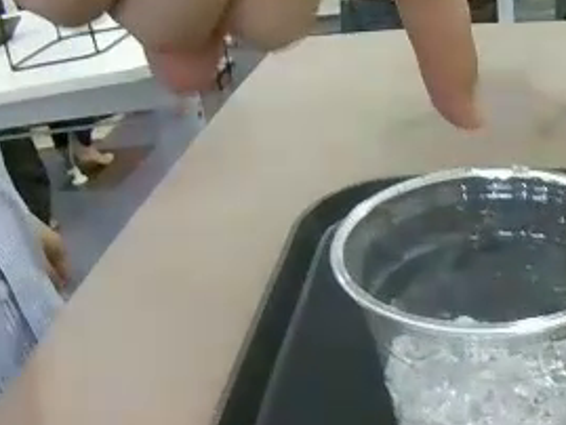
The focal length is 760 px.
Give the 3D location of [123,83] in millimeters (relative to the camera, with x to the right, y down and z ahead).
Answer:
(-197, -155, 902)

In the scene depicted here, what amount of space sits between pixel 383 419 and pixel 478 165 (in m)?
0.239

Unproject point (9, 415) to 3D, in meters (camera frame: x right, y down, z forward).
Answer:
(-0.139, 0.097, 0.353)

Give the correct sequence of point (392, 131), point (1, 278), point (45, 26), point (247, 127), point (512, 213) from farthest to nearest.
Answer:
point (45, 26)
point (247, 127)
point (392, 131)
point (1, 278)
point (512, 213)

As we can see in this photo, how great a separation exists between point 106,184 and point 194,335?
8.706 feet

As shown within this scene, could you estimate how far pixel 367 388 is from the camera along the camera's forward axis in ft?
1.067

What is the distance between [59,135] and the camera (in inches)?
125.43

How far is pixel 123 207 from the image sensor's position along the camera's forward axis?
2743 millimetres

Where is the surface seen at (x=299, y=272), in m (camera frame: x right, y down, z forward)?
(0.009, 0.032, 0.408)

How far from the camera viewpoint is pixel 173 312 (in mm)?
406

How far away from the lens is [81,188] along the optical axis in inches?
116.52

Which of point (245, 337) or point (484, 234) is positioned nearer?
point (484, 234)

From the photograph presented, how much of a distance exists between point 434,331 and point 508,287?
0.236 ft

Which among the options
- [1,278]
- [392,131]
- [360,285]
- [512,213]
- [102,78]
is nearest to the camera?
[360,285]

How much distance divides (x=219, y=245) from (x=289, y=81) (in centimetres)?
29.6

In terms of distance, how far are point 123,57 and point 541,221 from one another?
720mm

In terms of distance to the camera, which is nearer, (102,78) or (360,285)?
(360,285)

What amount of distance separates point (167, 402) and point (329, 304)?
0.319 feet

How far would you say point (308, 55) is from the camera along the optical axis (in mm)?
792

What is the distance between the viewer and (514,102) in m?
0.583

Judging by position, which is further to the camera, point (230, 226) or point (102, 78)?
point (102, 78)

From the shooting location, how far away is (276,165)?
1.797 ft

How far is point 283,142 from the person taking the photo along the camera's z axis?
588mm
